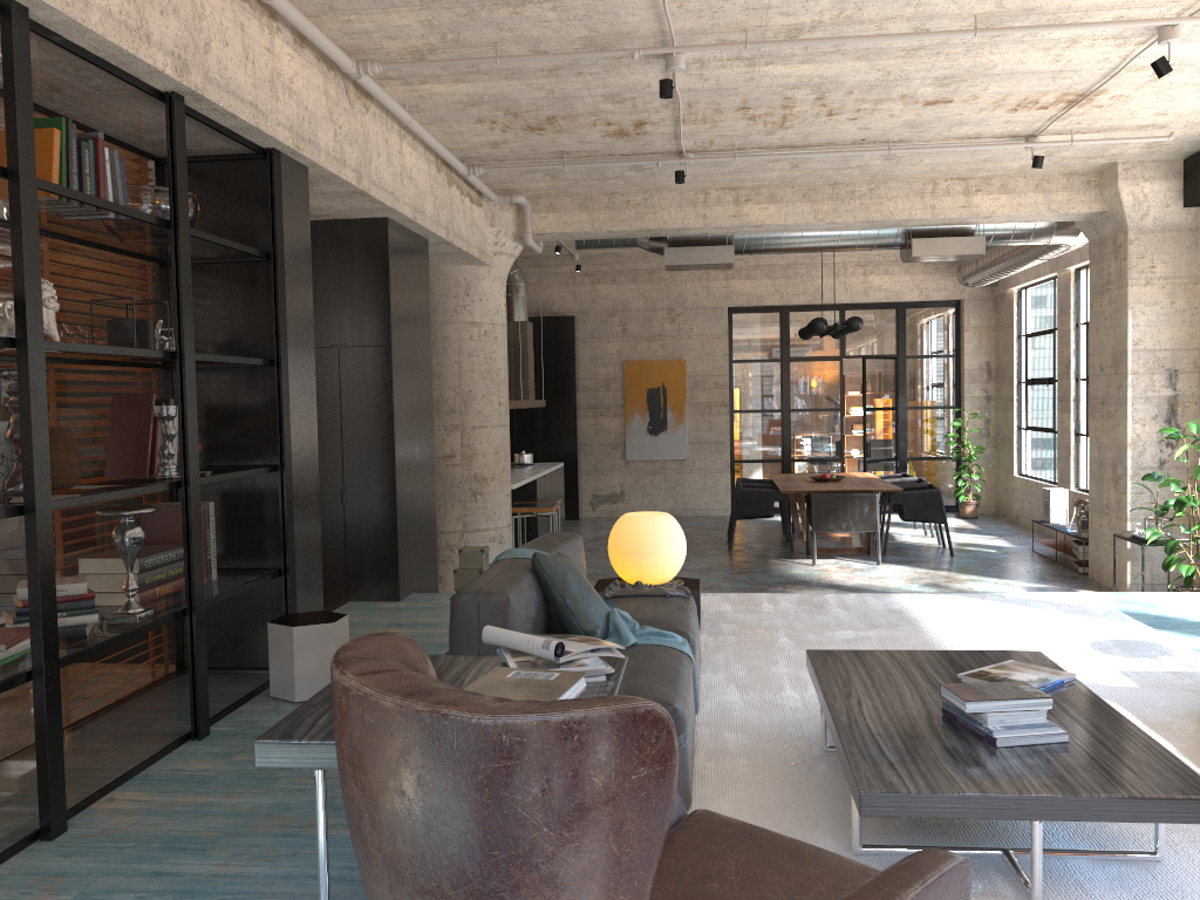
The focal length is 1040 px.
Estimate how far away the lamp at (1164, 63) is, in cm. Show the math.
Edges: (1170, 24), (1160, 78)
Actual span ≈ 28.7 cm
Apparent span = √((1170 − 1160)² + (78 − 24)²) = 55 px
Distance from the camera = focal length × actual span / apparent span = 1040 × 28.7 / 55 = 542.7 cm
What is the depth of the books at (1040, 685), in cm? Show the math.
Edges: (962, 680), (1076, 679)
Actual span ≈ 39.6 cm
Apparent span = √((1076 − 962)² + (680 − 679)²) = 114 px
Distance from the camera = focal length × actual span / apparent span = 1040 × 39.6 / 114 = 361.3 cm
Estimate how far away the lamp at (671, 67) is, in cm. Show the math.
Edges: (677, 52), (666, 99)
Actual span ≈ 26.1 cm
Apparent span = √((677 − 666)² + (99 − 52)²) = 48 px
Distance from the camera = focal length × actual span / apparent span = 1040 × 26.1 / 48 = 565.5 cm
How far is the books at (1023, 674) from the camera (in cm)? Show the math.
Edges: (964, 671), (1072, 685)
Actual span ≈ 38.0 cm
Apparent span = √((1072 − 964)² + (685 − 671)²) = 109 px
Distance from the camera = focal length × actual span / apparent span = 1040 × 38.0 / 109 = 362.6 cm
